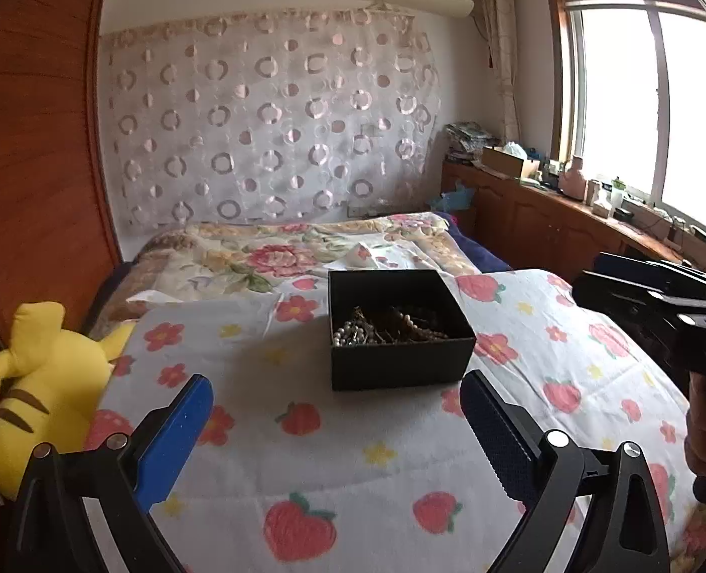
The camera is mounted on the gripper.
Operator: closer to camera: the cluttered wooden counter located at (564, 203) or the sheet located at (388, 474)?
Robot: sheet
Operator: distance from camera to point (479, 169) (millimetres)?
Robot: 1809
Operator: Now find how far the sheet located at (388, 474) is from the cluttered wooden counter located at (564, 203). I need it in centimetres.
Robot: 155.8
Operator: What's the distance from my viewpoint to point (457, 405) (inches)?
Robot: 10.0
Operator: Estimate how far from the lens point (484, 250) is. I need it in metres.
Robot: 1.219
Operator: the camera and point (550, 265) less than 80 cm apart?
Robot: no
